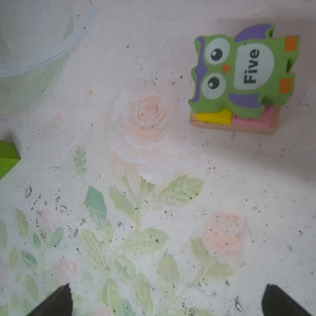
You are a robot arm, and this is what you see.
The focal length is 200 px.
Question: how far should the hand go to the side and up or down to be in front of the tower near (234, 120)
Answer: In the plane normal to the approach direction, the tool must move to align with the tower near (234, 120) by 5.6 cm right and 5.9 cm up.

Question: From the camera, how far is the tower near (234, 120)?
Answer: The z-distance from the camera to the tower near (234, 120) is 15.9 cm.

